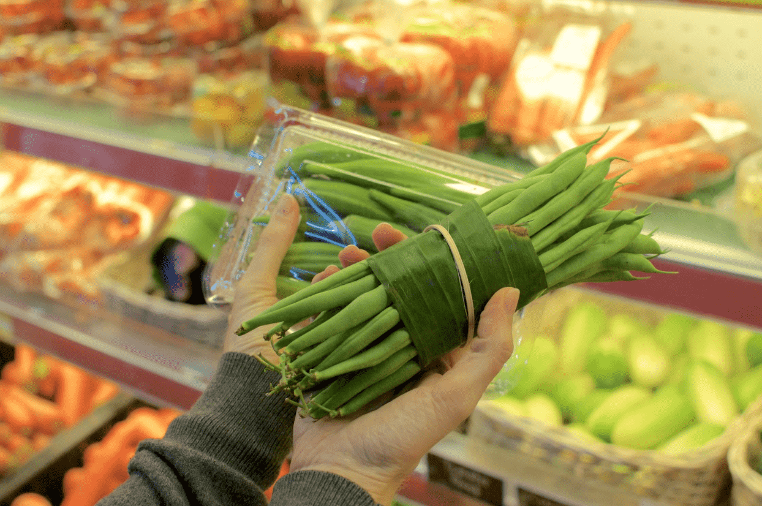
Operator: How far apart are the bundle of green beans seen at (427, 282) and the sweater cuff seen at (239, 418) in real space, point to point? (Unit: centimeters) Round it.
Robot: Around 18 cm.
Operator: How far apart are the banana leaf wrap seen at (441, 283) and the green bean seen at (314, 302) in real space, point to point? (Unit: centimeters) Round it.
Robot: Around 6 cm.
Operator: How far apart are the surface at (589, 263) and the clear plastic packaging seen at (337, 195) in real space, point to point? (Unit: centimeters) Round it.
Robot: Around 15 cm.
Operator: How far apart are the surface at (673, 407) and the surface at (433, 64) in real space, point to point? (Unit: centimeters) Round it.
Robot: Around 34 cm.
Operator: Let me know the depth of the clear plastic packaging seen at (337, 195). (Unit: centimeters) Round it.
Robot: Around 48 cm.
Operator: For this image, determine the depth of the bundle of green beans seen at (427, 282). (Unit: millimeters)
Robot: Around 398 mm.
